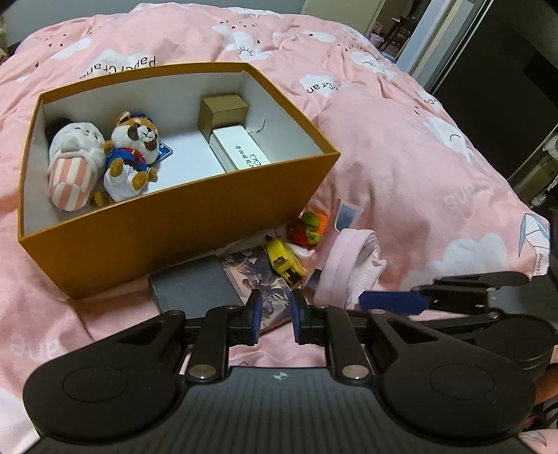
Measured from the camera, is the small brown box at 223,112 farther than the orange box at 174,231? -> yes
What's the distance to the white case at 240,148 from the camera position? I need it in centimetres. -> Looks like 33.9 centimetres.
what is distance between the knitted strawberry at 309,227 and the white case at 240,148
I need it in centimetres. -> They're about 14.2 centimetres apart.
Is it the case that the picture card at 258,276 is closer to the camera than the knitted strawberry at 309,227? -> yes
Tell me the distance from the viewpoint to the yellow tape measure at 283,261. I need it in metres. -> The yellow tape measure at 283,261 sits about 0.279 metres away.
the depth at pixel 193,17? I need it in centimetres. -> The depth is 43.3 centimetres.
